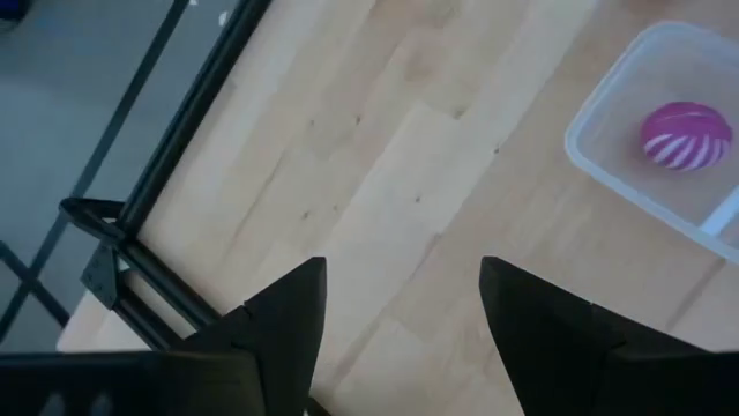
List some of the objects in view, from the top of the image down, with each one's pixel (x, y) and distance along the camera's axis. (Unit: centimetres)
clear plastic container: [671, 61]; 30.5 cm
purple striped ball: [682, 135]; 25.9 cm
black metal frame: [117, 224]; 43.2 cm

